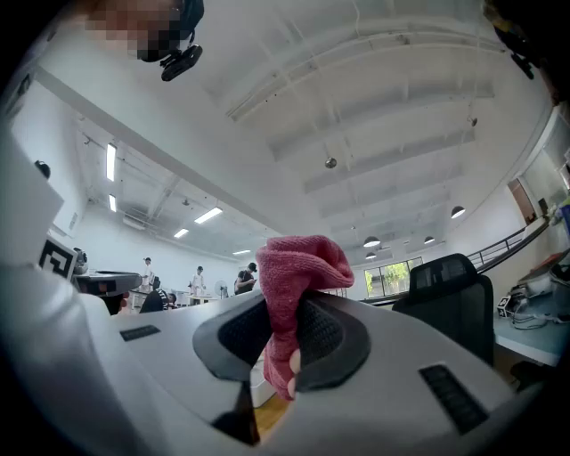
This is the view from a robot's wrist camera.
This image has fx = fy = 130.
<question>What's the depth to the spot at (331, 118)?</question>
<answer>I'd estimate 76.5 in.</answer>
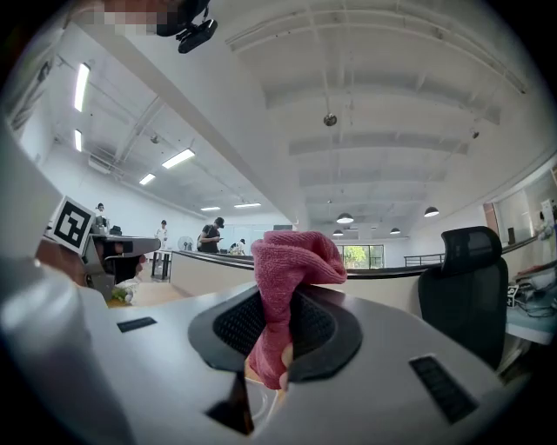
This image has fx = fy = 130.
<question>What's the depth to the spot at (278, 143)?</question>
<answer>I'd estimate 102.4 in.</answer>
